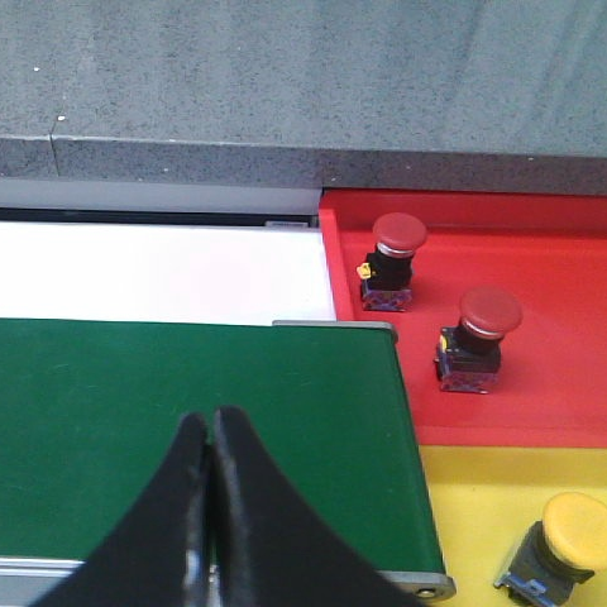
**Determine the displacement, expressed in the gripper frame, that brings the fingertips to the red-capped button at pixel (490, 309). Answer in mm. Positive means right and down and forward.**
(178, 79, 264)

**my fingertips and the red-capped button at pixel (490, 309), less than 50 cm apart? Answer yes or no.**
Yes

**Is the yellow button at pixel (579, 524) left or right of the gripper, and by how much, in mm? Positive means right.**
176

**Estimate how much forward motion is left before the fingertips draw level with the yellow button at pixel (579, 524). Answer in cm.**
13.9

